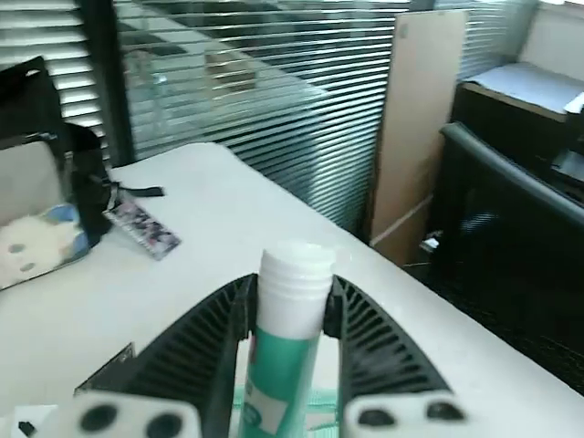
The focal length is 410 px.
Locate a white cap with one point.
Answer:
[294, 265]

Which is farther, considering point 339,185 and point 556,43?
point 556,43

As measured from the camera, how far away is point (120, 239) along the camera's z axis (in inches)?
22.87

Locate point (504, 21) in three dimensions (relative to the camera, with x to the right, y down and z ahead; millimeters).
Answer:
(693, -678, 1413)

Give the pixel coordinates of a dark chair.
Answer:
(512, 211)

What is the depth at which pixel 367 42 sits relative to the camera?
102.7 cm

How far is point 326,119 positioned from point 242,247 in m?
0.576

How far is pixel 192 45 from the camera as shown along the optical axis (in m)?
0.726

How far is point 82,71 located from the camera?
0.628 meters

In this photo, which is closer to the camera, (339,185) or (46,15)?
(46,15)

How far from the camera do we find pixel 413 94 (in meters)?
1.133

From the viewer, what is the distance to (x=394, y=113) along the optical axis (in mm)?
1096

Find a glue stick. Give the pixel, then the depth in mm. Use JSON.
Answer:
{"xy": [282, 365], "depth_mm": 126}

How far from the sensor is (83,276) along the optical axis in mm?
522

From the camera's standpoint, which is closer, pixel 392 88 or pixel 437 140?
pixel 392 88

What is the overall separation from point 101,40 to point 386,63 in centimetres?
74.8

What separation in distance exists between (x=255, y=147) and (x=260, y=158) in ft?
0.111

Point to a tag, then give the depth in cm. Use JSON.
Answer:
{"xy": [141, 224], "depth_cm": 56.9}

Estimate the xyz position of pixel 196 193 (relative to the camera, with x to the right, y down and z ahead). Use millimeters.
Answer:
(-175, -42, 686)

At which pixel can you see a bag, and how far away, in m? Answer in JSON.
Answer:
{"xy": [41, 211], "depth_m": 0.470}

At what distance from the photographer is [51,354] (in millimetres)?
433

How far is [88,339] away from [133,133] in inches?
15.06
